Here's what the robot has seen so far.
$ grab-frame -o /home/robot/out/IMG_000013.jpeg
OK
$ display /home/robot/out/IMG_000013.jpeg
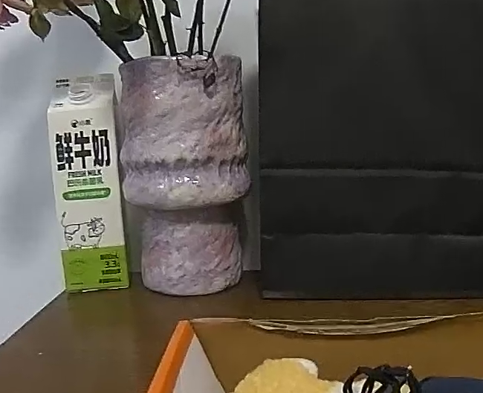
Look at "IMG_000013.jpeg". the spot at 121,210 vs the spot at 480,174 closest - the spot at 480,174
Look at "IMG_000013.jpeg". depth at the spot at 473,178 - 50.6 cm
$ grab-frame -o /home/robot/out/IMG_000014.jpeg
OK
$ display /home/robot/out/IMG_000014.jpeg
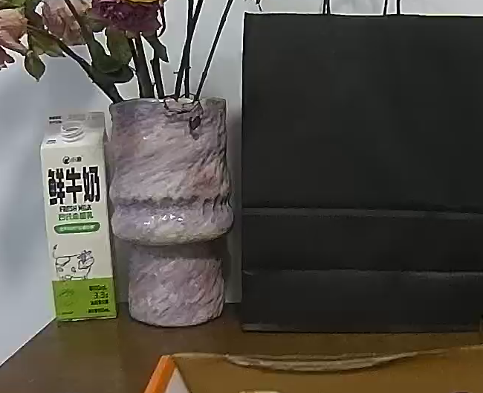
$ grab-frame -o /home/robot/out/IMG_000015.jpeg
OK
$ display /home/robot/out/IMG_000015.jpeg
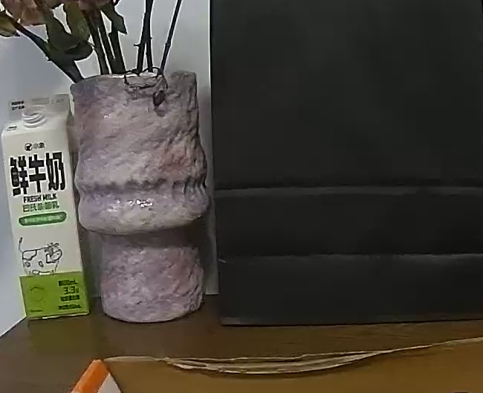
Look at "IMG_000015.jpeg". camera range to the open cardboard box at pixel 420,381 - 27.6 cm
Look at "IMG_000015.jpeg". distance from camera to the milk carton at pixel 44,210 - 55.4 cm
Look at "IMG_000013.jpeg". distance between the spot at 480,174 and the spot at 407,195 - 7.6 cm
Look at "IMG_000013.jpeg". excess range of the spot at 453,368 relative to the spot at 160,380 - 6.5 cm
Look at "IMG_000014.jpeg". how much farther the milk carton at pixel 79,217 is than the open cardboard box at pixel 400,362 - 27.2 cm
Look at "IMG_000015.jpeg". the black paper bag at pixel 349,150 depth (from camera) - 49.2 cm
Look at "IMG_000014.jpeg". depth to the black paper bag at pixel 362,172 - 54.8 cm
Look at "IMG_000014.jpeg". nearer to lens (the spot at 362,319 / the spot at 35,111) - the spot at 362,319
